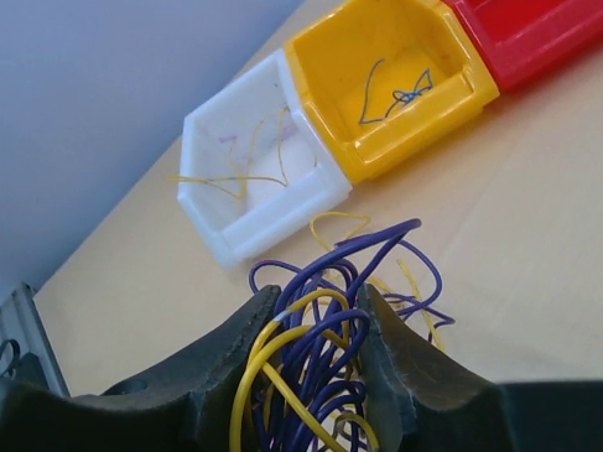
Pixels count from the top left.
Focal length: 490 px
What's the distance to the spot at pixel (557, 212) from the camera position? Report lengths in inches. 10.6 in.
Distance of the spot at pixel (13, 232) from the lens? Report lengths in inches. 26.4 in.
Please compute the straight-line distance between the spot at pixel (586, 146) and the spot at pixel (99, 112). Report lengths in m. 0.617 m.
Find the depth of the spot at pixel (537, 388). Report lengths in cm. 3.3 cm.
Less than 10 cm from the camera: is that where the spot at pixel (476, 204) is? No.
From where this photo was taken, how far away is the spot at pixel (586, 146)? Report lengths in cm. 28.6 cm.
